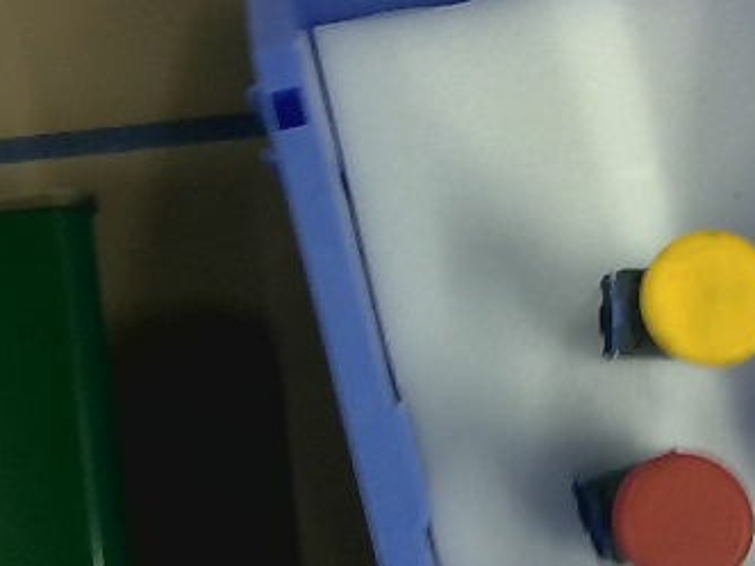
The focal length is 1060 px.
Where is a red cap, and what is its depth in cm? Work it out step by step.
Location: (681, 508)
Edge pixels: (616, 494), (749, 547)
Span in pixels = √((749 − 616)² + (547 − 494)²) = 143 px
Real span ≈ 4.4 cm
Distance from the camera = focal length × real span / span in pixels = 1060 × 4.4 / 143 = 32.6 cm
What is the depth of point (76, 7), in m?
0.43
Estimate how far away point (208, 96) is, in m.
0.43
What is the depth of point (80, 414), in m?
0.34
